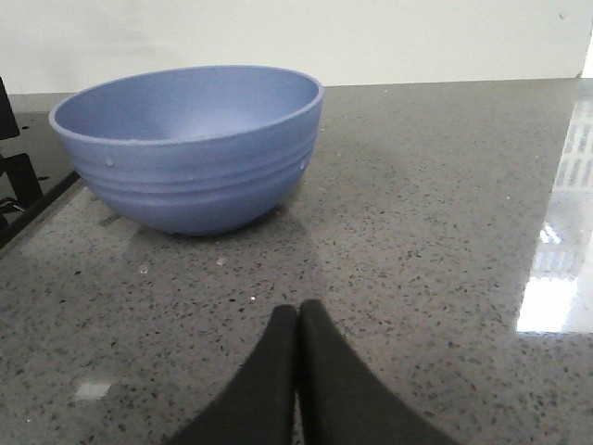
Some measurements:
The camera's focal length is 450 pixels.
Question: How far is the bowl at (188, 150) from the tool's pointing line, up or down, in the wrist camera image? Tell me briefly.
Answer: Offset is 2.7 cm up.

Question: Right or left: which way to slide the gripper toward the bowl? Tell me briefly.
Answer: Left, that's it.

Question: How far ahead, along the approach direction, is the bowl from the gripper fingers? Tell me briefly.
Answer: Looks like 9.4 cm.

